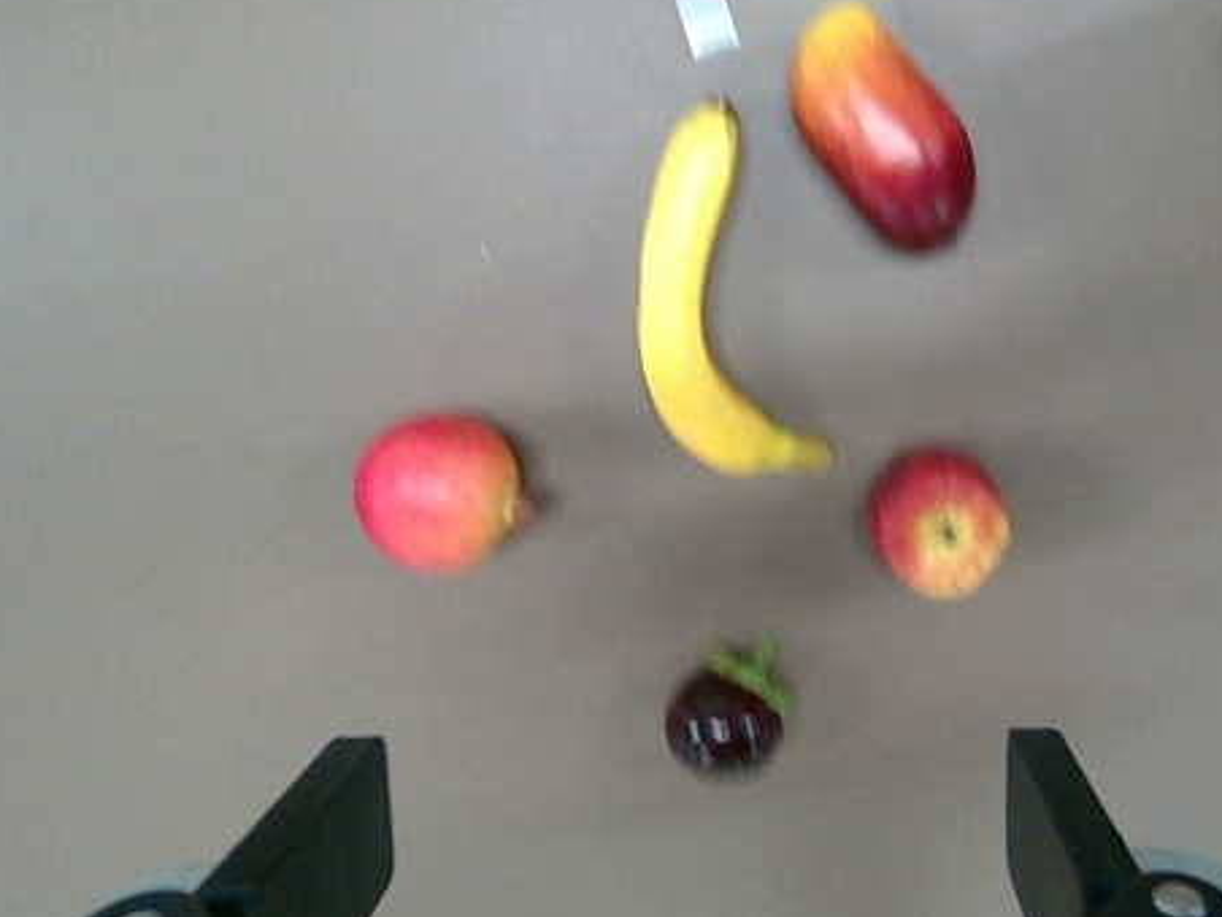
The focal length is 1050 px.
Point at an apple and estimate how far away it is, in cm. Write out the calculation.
Pixel: (939, 518)
Edge pixels: (886, 467), (991, 573)
Apparent size = √((991 - 886)² + (573 - 467)²) = 149 px
Real size ≈ 7.1 cm
Distance from the camera = focal length · real size / apparent size = 1050 · 7.1 / 149 = 50.0 cm
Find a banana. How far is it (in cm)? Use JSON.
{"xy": [704, 409], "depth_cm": 51.6}
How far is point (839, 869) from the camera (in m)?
0.60
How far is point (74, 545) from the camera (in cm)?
56.7
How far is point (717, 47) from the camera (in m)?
0.52
